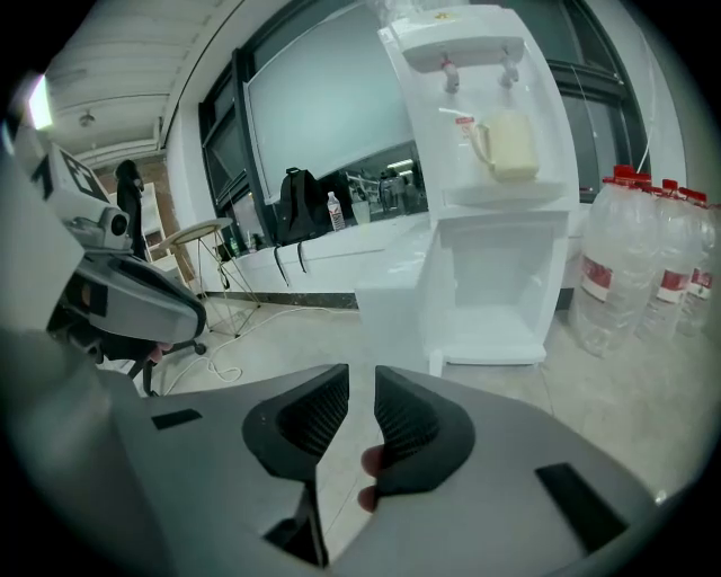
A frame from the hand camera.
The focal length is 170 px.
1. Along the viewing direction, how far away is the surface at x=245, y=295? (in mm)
1428 millimetres
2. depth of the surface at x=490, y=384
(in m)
0.332 metres
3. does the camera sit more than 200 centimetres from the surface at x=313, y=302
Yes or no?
No
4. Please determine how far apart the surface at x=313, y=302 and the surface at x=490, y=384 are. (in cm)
90.3 centimetres
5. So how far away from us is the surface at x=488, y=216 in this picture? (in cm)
25.3 centimetres
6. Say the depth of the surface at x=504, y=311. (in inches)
15.0 inches
